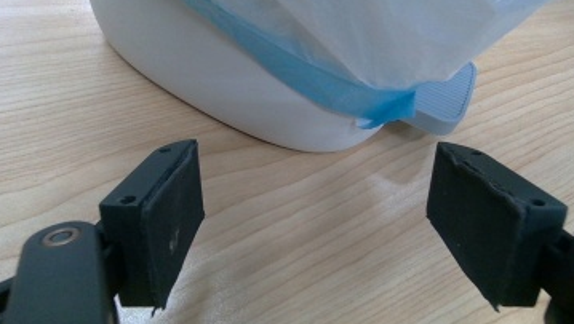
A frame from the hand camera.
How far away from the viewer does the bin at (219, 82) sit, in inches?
5.9
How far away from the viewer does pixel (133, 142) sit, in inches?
6.3
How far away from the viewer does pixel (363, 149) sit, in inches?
7.4
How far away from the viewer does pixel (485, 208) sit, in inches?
3.2
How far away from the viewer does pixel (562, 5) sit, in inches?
15.5
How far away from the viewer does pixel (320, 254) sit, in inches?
5.7
